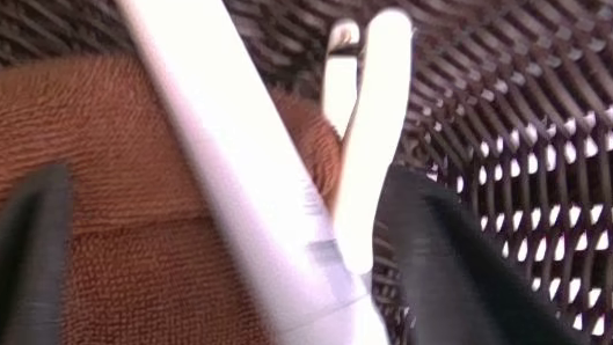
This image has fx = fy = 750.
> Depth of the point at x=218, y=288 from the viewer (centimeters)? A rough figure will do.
14 cm
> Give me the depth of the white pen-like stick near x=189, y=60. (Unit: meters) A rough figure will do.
0.14 m
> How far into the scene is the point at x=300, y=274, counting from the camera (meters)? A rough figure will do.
0.13 m
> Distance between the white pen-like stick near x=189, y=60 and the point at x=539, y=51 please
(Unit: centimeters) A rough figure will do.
11 cm
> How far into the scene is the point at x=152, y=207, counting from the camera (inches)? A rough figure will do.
5 in
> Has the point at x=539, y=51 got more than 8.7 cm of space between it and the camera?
Yep
